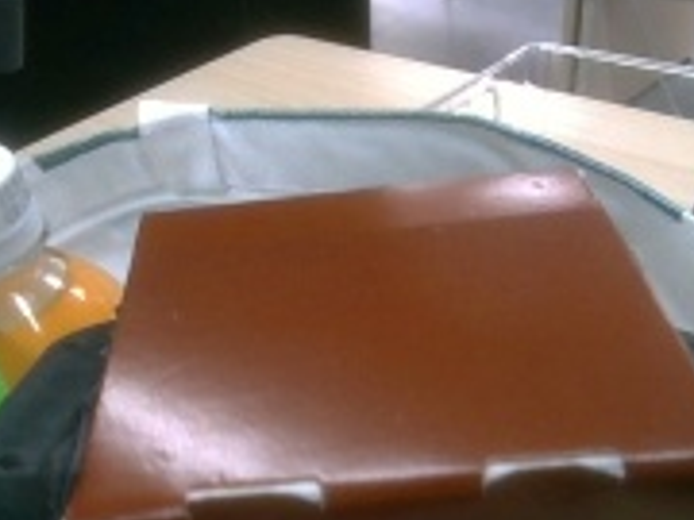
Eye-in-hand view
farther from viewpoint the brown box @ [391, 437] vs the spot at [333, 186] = spot at [333, 186]
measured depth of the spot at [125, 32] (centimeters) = 146.5
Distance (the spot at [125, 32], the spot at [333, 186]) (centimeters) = 133.7
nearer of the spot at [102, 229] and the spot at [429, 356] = spot at [429, 356]
